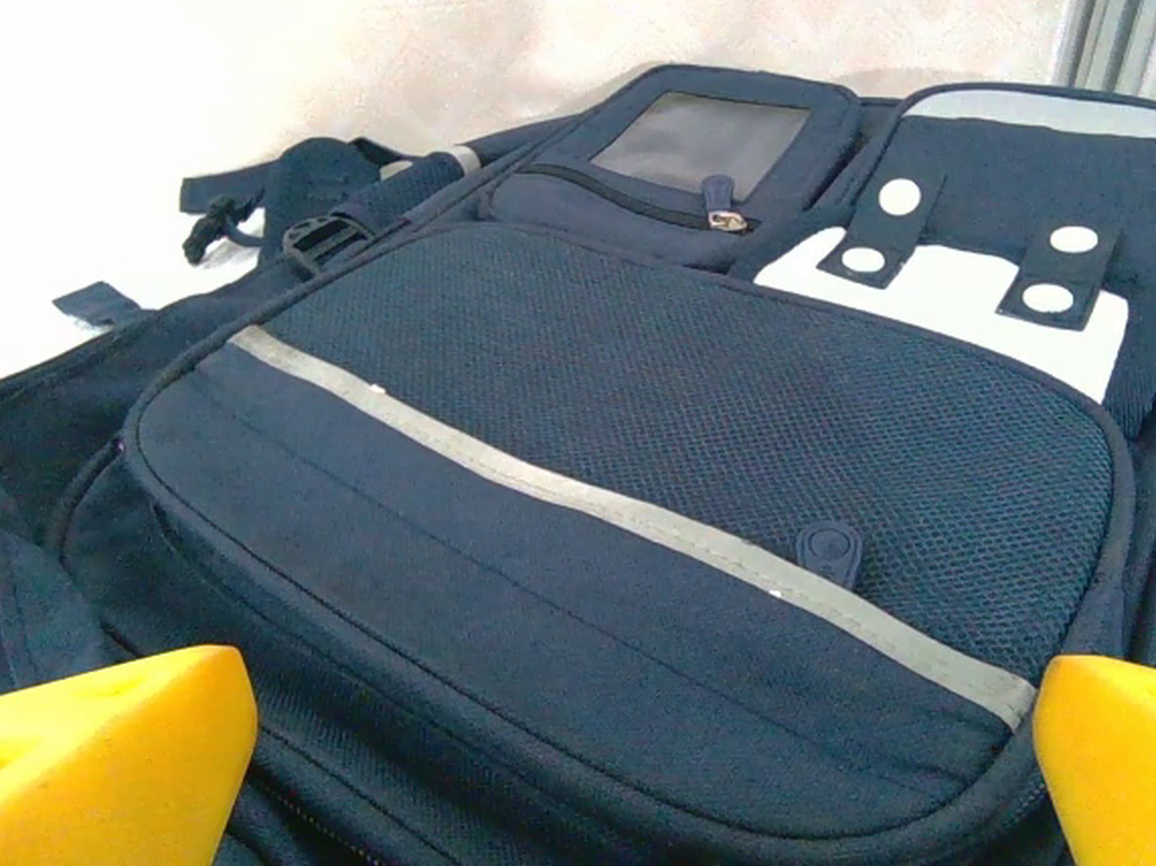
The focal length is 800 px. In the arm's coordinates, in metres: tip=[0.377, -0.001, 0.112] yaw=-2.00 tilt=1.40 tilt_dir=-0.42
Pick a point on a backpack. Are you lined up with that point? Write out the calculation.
Backpack: pixel (600, 482)
Going straight down, the gripper lands at: (661, 857)
Error right in the image ≈ -0.014 m
Error up in the image ≈ 0.085 m
Image right, in the arm's axes = (cos(yaw), sin(yaw)) = (cos(-2.00), sin(-2.00)) = (-0.416, -0.909)
Image up, in the arm's axes = (-sin(yaw), cos(yaw)) = (0.909, -0.416)
Move = error right × image right + error up × image up = -0.014 × (-0.416, -0.909) + 0.085 × (0.909, -0.416) = (0.083, -0.023) m
New position = tip + move = (0.377, -0.001) + (0.083, -0.023) = (0.460, -0.024) m
Length of the move = √(0.083² + (-0.023)²) = 0.086 m
Lined up (within 0.02 m)? 0.086 ≥ 0.02, so no
